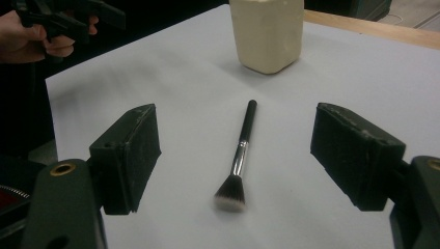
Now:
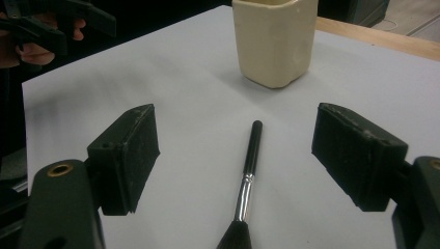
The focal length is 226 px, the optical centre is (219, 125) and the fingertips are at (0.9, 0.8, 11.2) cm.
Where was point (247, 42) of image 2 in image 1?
[242, 32]
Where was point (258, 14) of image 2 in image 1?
[251, 7]
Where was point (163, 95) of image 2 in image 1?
[170, 84]
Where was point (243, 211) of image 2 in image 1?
[237, 167]
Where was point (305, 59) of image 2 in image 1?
[296, 47]
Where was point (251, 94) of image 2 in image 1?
[248, 80]
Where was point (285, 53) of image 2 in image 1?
[276, 41]
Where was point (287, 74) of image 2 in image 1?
[280, 60]
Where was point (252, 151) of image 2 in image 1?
[247, 124]
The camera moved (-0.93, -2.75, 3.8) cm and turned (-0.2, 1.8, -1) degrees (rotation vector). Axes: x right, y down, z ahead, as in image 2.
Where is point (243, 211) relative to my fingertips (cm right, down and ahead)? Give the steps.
Same point in image 1: (237, 167)
Lens distortion: small
Corrected for the turn = (237, 167) rotated by (0.2, -1.8, 1) degrees = (229, 166)
Disparity in y = 166 - 211 = -45 px
Pixels from centre = 166 - 125 = 41 px
Depth = (focal length * move down - pixels from centre * move ahead) / disparity = (226 * (-2.75) - 41 * 3.8) / (-45) = (-621.5 - 155.8) / (-45) = -777.3 / (-45) = 17.3 cm
Right of the camera = (x - centre x) * depth / focal length = (243 - 219) * 17.3 / 226 = 1.8 cm
Down from the camera = (y - centre y) * depth / focal length = (211 - 125) * 17.3 / 226 = 6.6 cm
Offset = (right, down, depth) - fingertips = (1.8, 6.6, 17.3) - (0.9, 0.8, 11.2) = (0.9, 5.8, 6.1) cm
Would closing now pinch that exact spot? no
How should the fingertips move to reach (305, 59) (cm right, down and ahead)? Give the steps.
Same point in image 1: (296, 47)
Lens distortion: small, but there's too little parallax to triangulate reliably
Depth ≈ 29.6 cm
Right of the camera = (x - centre x) * depth / focal length = (305 - 219) * 29.6 / 226 = 11.3 cm
Down from the camera = (y - centre y) * depth / focal length = (59 - 125) * 29.6 / 226 = -8.6 cm
Offset = (right, down, depth) - fingertips = (11.3, -8.6, 29.6) - (0.9, 0.8, 11.2) = (10.4, -9.4, 18.4) cm
Would closing now pinch that exact spot? no
